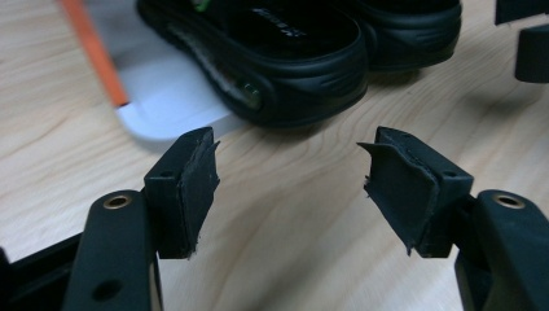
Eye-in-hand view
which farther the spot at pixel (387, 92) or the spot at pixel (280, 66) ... The spot at pixel (387, 92)
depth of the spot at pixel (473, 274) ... 6 cm
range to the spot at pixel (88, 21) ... 12 cm
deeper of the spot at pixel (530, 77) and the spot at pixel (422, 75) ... The spot at pixel (422, 75)
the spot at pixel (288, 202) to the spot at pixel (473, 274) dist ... 7 cm
